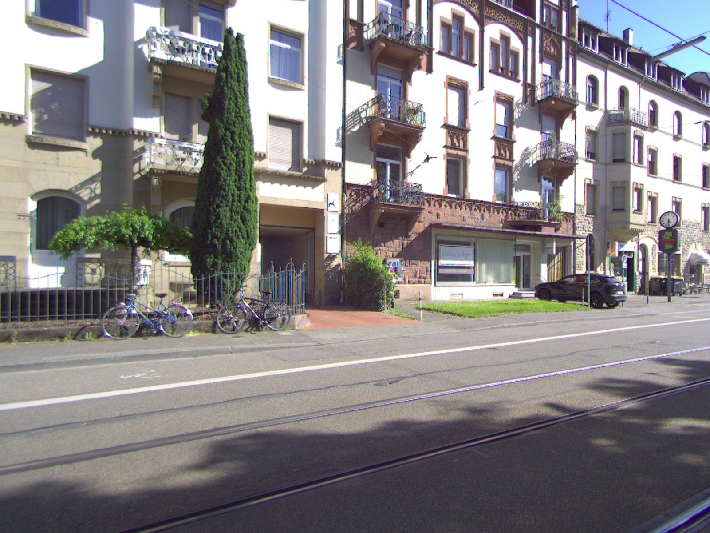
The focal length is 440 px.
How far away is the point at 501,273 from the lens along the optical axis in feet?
78.4

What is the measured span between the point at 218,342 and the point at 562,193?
2414cm

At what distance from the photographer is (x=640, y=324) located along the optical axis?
41.3 feet

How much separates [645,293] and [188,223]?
28.6m

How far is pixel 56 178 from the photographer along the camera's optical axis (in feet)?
46.9

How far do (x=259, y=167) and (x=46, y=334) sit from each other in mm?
9555

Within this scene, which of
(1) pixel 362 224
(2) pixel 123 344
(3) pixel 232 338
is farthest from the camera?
(1) pixel 362 224

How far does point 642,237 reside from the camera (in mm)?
31059

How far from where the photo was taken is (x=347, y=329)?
11341 mm

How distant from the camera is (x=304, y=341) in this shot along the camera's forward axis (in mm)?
9846

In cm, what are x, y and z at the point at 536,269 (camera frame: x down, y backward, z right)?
(19, -2539, 1081)

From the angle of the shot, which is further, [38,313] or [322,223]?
[322,223]

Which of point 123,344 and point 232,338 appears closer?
point 123,344

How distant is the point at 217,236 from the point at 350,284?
7.44 metres

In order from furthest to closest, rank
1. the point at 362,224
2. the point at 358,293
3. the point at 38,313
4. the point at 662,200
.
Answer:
1. the point at 662,200
2. the point at 362,224
3. the point at 358,293
4. the point at 38,313

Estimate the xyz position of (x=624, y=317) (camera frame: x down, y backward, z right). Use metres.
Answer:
(1.77, -15.28, 9.79)

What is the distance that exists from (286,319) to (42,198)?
9.45 m

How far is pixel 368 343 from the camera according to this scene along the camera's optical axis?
940 centimetres

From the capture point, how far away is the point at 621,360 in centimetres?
722

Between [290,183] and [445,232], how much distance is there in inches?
327

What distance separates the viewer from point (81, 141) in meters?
14.6

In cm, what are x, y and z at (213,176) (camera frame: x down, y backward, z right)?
(-214, -1110, -350)

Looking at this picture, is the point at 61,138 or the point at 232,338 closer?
the point at 232,338
